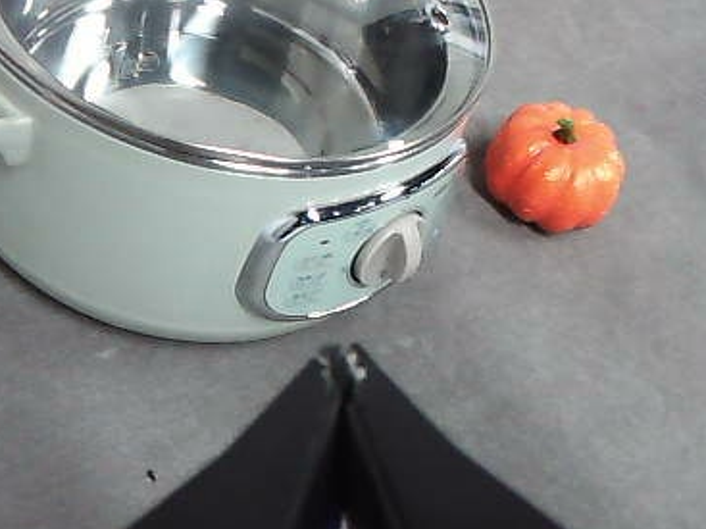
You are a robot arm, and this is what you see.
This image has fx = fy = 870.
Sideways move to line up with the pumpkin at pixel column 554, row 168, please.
12.4 centimetres right
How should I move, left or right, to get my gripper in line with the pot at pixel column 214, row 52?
left
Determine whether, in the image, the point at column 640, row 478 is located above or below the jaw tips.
below
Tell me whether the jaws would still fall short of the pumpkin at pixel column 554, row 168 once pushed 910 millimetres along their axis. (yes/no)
no
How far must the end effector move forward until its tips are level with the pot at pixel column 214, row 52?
39.8 centimetres
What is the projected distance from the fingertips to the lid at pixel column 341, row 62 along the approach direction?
38.0 centimetres
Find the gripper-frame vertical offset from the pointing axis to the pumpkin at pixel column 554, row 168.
9.0 centimetres down
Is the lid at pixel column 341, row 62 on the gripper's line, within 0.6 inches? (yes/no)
no
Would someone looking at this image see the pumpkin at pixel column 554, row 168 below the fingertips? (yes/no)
no
